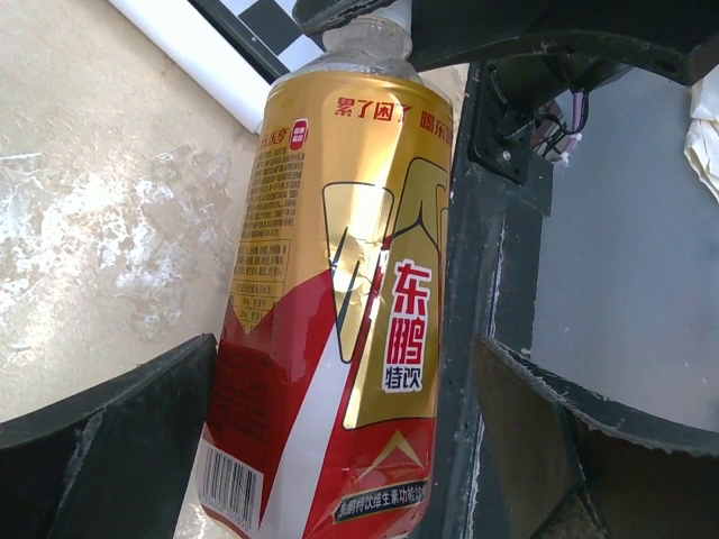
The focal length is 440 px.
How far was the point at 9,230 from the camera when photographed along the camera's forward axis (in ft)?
0.72

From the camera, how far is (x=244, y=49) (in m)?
0.29

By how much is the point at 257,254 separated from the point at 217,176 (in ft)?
0.59

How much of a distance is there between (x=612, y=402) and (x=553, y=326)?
0.34m

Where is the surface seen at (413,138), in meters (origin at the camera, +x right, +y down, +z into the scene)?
(0.014, -0.039, 0.126)

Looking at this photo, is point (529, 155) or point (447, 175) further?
point (529, 155)

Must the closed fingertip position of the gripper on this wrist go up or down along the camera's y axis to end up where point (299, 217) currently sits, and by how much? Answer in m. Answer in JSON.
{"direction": "up", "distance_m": 0.040}

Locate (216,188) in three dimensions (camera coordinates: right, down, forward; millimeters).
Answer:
(-97, -55, 281)

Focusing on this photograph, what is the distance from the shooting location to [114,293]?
9.41 inches

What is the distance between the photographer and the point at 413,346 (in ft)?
0.40

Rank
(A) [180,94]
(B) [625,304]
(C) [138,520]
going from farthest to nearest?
(B) [625,304]
(A) [180,94]
(C) [138,520]

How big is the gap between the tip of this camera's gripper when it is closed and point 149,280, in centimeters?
15.6

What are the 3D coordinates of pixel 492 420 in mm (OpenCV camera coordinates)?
(36, 42, 125)

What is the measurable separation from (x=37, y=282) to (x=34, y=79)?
0.12 m

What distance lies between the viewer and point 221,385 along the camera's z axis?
12.8cm

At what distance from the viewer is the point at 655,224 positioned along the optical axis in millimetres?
556

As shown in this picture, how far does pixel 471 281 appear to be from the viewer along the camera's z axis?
373mm

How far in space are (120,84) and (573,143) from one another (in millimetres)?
446

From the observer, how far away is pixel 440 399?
1.089 ft

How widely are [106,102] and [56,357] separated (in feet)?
0.49

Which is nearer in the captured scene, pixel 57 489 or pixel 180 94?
pixel 57 489

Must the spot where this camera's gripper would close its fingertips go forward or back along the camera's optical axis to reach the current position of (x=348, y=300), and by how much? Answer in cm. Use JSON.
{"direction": "back", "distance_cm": 3.2}

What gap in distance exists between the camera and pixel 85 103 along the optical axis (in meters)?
0.25

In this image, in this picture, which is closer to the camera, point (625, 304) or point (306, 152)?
point (306, 152)

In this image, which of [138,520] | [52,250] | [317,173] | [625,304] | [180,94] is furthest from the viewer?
[625,304]

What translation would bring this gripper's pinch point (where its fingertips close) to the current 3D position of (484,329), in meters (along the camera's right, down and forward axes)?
(0.107, 0.023, 0.219)

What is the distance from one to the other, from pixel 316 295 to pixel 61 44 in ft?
0.83
